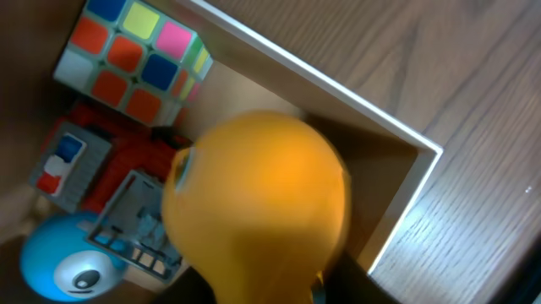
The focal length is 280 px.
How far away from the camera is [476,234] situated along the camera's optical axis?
0.233 m

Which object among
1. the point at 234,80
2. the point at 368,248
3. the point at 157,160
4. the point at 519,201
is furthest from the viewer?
the point at 519,201

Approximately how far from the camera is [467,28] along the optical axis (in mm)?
214

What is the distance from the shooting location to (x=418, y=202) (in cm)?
22.5

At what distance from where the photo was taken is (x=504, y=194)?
23.1 centimetres

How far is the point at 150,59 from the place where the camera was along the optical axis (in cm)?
14.0

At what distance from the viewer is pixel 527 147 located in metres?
0.228

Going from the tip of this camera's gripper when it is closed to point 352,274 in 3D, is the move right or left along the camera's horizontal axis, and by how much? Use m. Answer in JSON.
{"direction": "right", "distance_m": 0.020}

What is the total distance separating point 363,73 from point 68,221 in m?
0.217

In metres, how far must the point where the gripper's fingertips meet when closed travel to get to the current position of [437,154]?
0.078

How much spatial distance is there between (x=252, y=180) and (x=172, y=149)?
0.341ft

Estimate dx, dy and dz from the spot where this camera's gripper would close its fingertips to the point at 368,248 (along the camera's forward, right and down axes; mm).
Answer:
(27, 44, 9)

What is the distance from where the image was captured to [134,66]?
140mm

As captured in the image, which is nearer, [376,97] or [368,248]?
[368,248]

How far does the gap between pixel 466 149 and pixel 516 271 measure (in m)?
0.121

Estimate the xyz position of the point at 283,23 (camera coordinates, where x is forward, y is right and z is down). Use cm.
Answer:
(20.1, 0.8, -9.5)

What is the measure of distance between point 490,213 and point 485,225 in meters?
0.011

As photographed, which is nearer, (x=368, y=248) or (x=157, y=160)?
(x=368, y=248)

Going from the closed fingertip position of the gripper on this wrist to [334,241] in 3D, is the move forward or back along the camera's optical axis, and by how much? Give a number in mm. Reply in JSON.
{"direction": "back", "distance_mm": 22}

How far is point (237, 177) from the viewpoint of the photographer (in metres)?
0.071

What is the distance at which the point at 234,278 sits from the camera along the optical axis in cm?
6.8

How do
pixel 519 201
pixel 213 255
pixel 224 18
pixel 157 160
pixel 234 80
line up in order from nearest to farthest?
pixel 213 255 < pixel 224 18 < pixel 157 160 < pixel 234 80 < pixel 519 201

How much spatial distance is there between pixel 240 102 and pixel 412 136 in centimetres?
12.5

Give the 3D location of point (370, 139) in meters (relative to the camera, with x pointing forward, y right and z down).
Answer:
(0.163, 0.058, -0.008)

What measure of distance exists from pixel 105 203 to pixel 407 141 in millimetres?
147

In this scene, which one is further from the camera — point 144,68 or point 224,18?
point 144,68

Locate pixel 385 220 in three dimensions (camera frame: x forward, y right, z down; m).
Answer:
(0.121, 0.050, 0.030)
